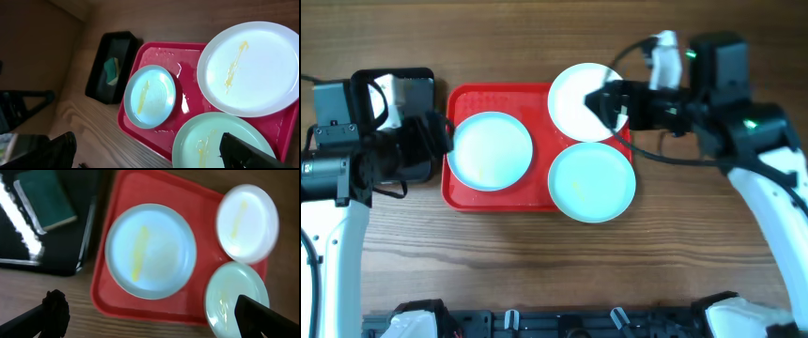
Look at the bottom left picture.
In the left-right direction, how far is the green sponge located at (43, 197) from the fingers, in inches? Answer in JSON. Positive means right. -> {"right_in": -6.7}
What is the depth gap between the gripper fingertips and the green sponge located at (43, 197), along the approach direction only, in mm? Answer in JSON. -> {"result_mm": 195}
